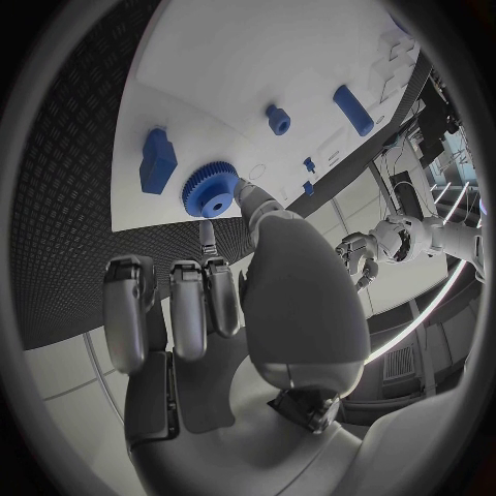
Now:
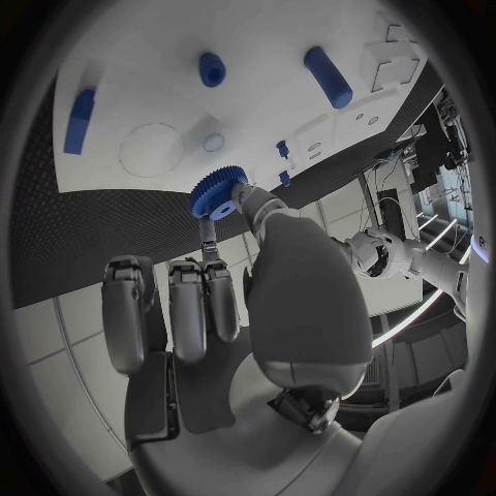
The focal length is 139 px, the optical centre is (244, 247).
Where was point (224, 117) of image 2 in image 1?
[268, 149]
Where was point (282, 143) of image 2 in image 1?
[308, 159]
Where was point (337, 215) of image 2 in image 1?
[354, 209]
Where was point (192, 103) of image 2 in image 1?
[246, 141]
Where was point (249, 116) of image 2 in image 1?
[286, 144]
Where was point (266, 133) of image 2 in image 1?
[296, 155]
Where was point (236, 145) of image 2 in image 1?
[273, 169]
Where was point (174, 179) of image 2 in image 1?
hidden
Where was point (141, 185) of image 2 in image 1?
[190, 216]
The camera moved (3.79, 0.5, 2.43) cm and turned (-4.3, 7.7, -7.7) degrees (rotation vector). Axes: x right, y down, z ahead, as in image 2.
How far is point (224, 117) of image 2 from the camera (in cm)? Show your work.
Same point in image 1: (268, 149)
Lens distortion: too large to triangulate
Depth by eye ~ 10.5 cm
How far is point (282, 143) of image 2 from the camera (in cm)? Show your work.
Same point in image 1: (308, 159)
Lens distortion: too large to triangulate
Depth by eye ~ 17.0 cm
